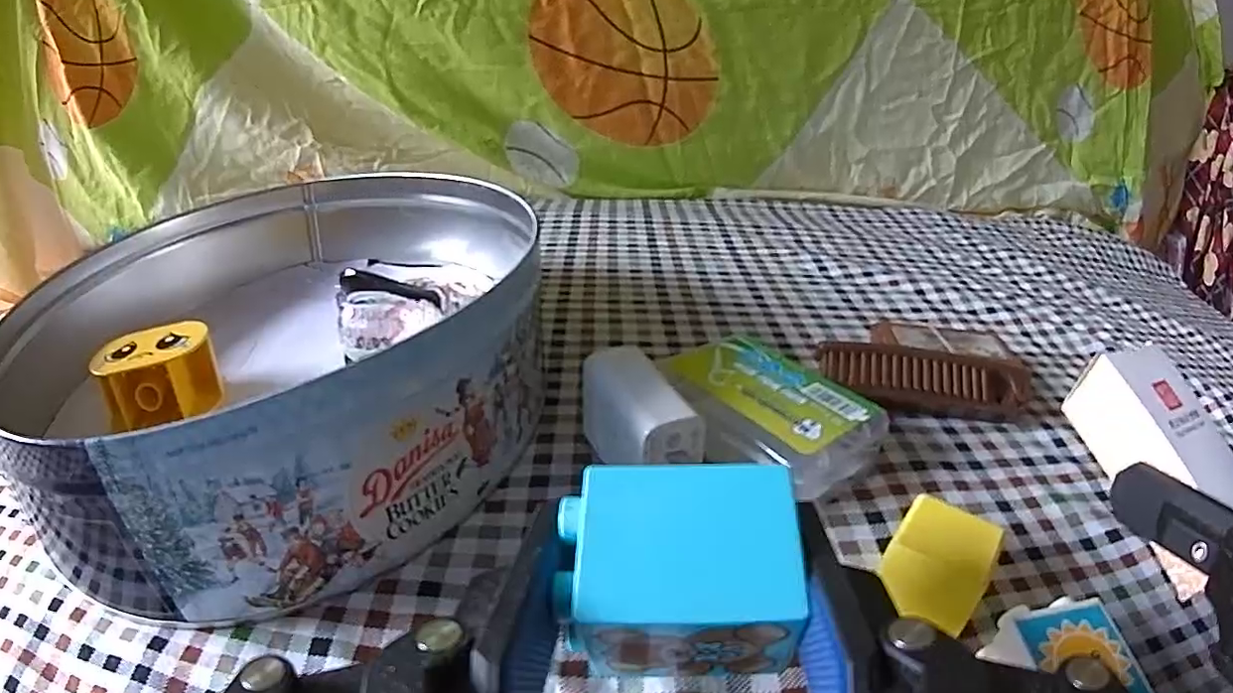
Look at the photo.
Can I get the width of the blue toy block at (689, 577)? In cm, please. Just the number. 3.7
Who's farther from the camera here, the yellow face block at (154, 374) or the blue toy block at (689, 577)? yellow face block
